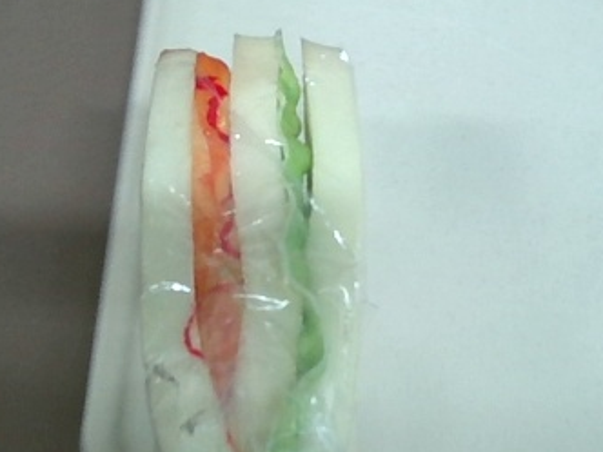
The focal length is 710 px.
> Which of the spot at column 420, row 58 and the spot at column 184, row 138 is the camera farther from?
spot at column 420, row 58
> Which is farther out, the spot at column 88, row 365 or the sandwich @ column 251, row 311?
spot at column 88, row 365
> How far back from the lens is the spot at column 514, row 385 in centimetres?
29.2
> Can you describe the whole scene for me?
A sandwich with three pale slices and orange-red and green layers between them stands out against a plain, whitish surface. Clear, shiny plastic covers it, and its lower end runs out of the picture. A darker grey-brown area fills the left edge.
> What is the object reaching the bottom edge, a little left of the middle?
It looks like a sandwich wrapped in clear plastic.
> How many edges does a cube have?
Twelve edges
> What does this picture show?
It shows a layered sandwich, possibly a toy one, in clear plastic wrap on a pale surface.
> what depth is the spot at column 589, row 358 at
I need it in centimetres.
29.1
